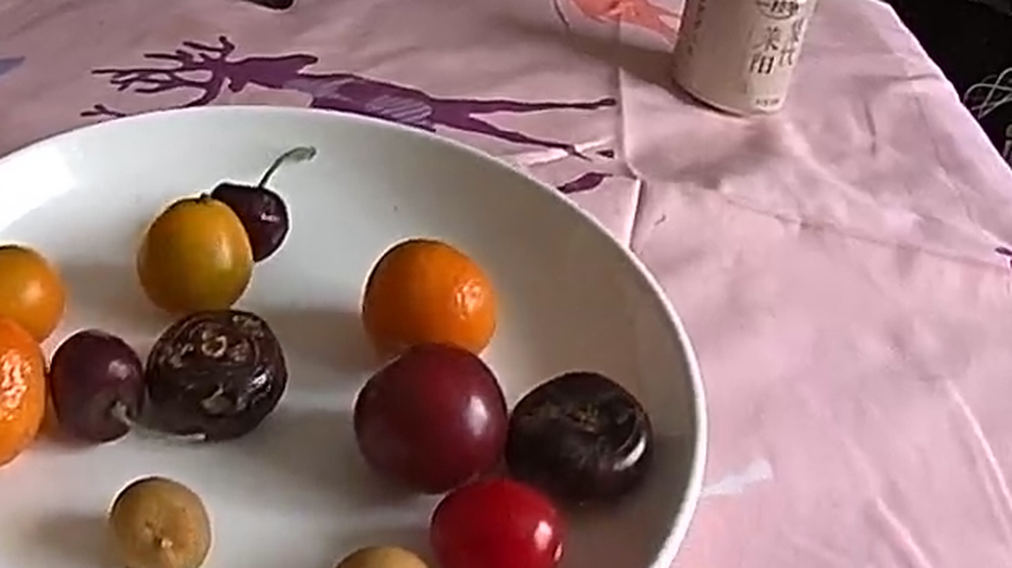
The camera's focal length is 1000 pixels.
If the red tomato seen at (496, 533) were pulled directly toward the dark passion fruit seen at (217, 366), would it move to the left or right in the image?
left

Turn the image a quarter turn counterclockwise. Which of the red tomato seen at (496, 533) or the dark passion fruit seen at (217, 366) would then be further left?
the dark passion fruit

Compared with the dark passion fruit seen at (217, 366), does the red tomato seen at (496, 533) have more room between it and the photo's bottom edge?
no

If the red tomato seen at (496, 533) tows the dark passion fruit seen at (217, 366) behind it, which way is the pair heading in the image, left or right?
right

